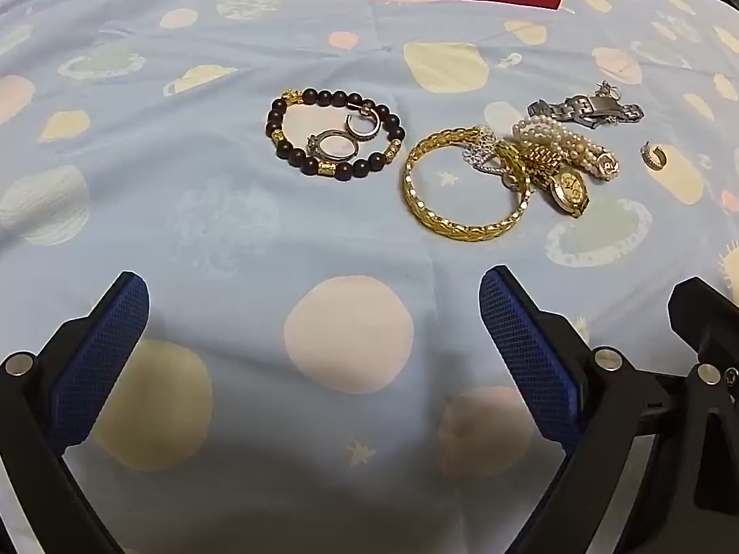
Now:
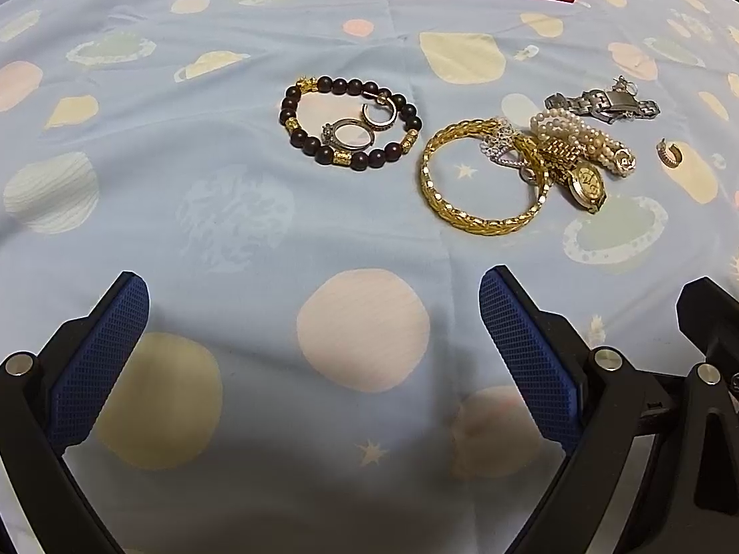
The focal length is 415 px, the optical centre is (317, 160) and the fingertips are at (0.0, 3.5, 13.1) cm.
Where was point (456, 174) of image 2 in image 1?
[439, 181]
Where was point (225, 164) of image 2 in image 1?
[213, 175]
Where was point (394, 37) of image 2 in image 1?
[378, 48]
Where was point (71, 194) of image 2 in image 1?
[64, 207]
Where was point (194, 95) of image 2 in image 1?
[183, 109]
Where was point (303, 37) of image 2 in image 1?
[289, 50]
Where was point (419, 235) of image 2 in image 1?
[403, 242]
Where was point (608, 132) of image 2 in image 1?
[590, 137]
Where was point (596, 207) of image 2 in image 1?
[579, 211]
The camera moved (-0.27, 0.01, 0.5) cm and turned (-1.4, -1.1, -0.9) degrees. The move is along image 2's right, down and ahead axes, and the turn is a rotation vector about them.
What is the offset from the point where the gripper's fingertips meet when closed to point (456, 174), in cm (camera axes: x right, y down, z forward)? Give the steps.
Match in image 1: (439, 181)
Lens distortion: small
Corrected for the turn = (439, 181) rotated by (1.4, 1.1, 0.9) degrees = (447, 173)
Shift in x = 447 - 456 = -9 px, too small to triangulate
Depth: about 17.5 cm
Right of the camera: about 6.1 cm
Down from the camera: about 0.6 cm
Offset = (right, down, depth) - fingertips = (6.1, 0.6, 17.5) - (0.0, 3.5, 13.1) = (6.1, -2.9, 4.4) cm
Between the fingers? no
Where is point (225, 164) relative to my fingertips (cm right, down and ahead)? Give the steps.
Match in image 1: (213, 175)
Lens distortion: small
Corrected for the turn = (213, 175) rotated by (1.4, 1.1, 0.9) degrees = (221, 163)
Shift in x = 221 - 225 = -4 px, too small to triangulate
Depth: about 18.1 cm
Right of the camera = (x - centre x) * depth / focal length = (225 - 317) * 18.1 / 415 = -4.0 cm
Down from the camera = (y - centre y) * depth / focal length = (164 - 160) * 18.1 / 415 = 0.2 cm
Offset = (right, down, depth) - fingertips = (-4.0, 0.2, 18.1) - (0.0, 3.5, 13.1) = (-4.0, -3.3, 5.0) cm
Between the fingers? no
